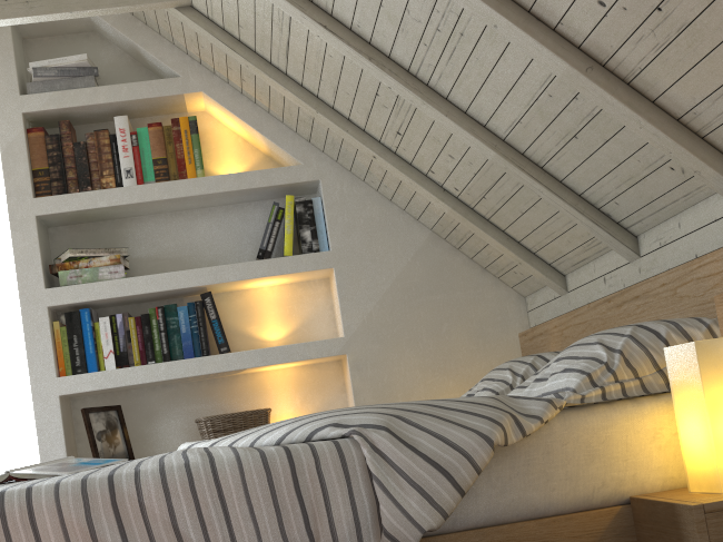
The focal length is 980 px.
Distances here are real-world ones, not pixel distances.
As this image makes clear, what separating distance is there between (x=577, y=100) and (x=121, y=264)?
194 cm

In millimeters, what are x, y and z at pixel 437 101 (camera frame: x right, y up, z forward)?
(197, 436, 2602)

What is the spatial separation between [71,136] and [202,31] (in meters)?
0.74

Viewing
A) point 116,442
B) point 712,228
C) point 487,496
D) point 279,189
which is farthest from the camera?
point 279,189

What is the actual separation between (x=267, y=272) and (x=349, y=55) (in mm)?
1135

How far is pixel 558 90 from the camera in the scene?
2.21 m

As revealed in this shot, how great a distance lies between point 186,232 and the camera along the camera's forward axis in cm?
377

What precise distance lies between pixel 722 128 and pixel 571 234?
940 millimetres

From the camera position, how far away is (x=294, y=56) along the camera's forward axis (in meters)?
3.02

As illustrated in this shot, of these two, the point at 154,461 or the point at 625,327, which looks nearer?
the point at 154,461

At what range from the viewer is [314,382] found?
372 cm

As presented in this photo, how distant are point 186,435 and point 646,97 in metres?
2.26

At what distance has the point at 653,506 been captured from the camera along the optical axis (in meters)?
1.64

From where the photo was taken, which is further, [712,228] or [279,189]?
[279,189]

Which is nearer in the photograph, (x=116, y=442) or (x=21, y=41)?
(x=116, y=442)

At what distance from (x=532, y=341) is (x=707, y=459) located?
168 centimetres

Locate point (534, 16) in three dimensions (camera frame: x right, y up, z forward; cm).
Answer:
(34, 50, 202)

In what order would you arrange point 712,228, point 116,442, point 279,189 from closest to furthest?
point 712,228 → point 116,442 → point 279,189

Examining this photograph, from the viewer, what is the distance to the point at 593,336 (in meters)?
2.07

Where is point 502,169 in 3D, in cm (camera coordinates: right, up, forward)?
(38, 27, 266)

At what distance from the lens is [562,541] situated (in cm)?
172

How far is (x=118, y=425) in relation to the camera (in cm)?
346

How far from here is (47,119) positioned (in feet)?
12.1
